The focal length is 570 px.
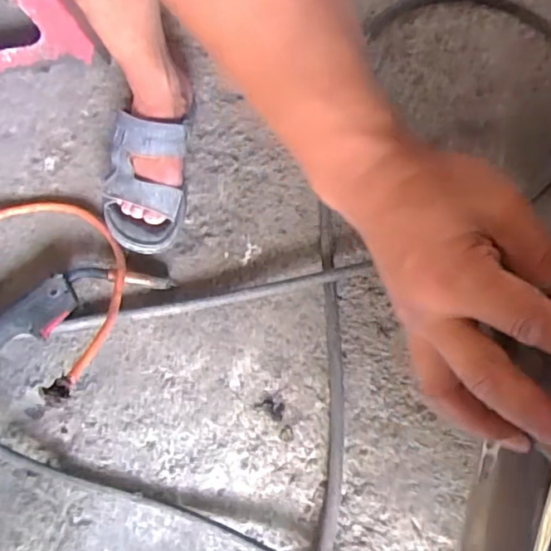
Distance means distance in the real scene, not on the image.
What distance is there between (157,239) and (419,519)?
0.463 meters

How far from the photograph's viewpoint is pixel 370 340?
0.711 meters

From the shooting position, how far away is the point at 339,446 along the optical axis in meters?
0.658

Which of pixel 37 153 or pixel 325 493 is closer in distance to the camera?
pixel 325 493

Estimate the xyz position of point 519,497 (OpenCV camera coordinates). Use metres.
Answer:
(0.152, 0.138, 0.344)

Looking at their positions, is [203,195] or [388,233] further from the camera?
[203,195]

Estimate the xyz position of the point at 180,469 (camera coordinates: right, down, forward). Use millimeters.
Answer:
(-112, 230, 666)

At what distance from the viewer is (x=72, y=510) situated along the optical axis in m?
0.653

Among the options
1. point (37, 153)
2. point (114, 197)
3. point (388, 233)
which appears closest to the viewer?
point (388, 233)

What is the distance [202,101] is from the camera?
0.820 m

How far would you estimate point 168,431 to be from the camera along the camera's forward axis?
26.62 inches

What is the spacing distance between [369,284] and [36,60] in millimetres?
567

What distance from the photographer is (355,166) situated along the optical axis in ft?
0.874

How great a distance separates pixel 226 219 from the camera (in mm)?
768

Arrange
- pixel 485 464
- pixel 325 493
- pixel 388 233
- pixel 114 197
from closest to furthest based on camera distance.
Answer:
1. pixel 388 233
2. pixel 485 464
3. pixel 325 493
4. pixel 114 197

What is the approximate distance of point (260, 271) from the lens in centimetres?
74.2

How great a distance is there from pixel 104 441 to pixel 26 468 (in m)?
0.093

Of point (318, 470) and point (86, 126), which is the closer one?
point (318, 470)

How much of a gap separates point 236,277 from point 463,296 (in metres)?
0.524

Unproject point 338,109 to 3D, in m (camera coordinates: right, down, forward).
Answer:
(0.030, -0.078, 0.266)

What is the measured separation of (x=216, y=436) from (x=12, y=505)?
245 millimetres

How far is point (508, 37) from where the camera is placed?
0.852 metres

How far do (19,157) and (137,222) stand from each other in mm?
211
